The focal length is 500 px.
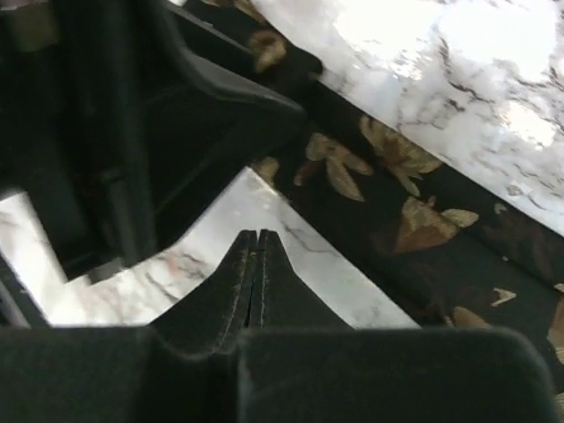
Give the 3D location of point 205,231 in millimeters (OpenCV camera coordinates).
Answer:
(-37, 9, 241)

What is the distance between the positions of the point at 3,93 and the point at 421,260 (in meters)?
0.143

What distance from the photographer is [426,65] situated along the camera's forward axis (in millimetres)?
189

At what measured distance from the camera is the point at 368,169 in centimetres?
19.7

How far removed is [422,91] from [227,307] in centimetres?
13.3

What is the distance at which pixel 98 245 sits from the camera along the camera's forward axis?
14.2cm

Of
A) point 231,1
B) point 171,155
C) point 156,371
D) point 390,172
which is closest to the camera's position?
point 156,371

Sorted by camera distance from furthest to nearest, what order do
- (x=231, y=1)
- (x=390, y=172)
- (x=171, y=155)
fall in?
1. (x=231, y=1)
2. (x=390, y=172)
3. (x=171, y=155)

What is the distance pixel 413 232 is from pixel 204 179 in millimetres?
79

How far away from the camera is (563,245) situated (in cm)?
16.4

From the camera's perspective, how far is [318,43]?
8.32 inches

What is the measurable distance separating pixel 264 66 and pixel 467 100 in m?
0.082

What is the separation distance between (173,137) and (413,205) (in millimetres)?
95

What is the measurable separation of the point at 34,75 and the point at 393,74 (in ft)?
0.456

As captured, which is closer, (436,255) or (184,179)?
(184,179)

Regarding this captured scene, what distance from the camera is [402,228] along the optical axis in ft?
0.613

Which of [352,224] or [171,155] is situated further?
[352,224]

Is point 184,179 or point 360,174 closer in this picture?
point 184,179

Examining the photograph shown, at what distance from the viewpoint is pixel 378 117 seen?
7.81 inches

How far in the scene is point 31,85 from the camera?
9.4cm

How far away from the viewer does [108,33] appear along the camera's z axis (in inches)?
3.43

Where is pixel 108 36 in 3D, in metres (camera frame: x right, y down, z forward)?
(-0.031, -0.032, 0.088)

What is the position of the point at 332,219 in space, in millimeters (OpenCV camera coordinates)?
(21, 3, 203)
